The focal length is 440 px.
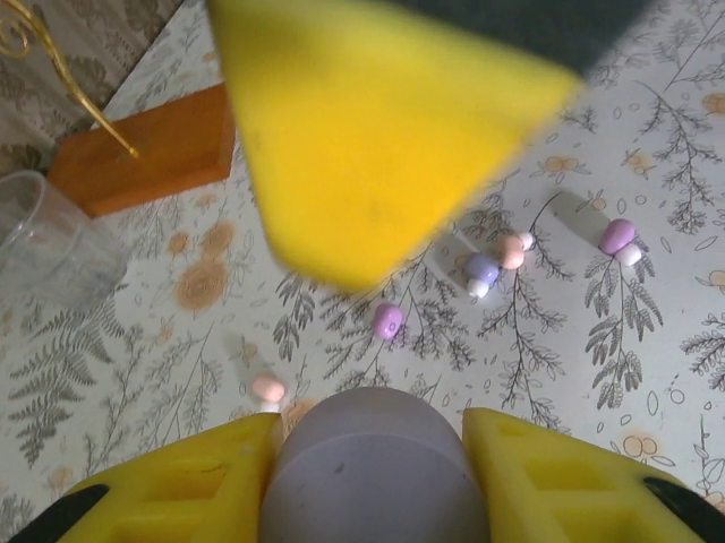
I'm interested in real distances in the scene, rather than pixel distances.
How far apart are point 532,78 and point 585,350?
0.223 metres

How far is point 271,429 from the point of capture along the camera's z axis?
0.082 metres

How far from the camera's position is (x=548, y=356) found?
23.2 cm

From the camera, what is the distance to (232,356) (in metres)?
0.293

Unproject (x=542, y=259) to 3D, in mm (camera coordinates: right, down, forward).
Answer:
(104, -7, 261)

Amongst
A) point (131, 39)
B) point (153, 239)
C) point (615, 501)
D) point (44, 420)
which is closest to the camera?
point (615, 501)

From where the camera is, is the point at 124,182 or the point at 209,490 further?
the point at 124,182

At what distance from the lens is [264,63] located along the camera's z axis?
3.9 cm

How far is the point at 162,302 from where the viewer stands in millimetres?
337

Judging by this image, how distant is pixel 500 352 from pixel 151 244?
298 mm

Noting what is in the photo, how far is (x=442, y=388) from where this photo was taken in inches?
9.47

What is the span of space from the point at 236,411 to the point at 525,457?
0.236 metres

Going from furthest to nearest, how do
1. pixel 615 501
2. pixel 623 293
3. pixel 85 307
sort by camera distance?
pixel 85 307
pixel 623 293
pixel 615 501

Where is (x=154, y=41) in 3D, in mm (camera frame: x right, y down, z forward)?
(-285, -312, 589)

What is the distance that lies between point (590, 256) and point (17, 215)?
0.411 metres

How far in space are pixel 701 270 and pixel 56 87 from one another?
630 millimetres

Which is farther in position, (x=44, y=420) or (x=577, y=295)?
(x=44, y=420)

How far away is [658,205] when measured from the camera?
10.07 inches

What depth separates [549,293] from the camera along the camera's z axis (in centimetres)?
24.9

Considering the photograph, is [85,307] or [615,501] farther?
[85,307]

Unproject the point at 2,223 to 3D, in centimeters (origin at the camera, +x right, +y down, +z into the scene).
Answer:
(-27.7, -3.7, 33.3)

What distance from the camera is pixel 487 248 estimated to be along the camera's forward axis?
10.87 inches

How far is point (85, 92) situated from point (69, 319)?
0.322 meters
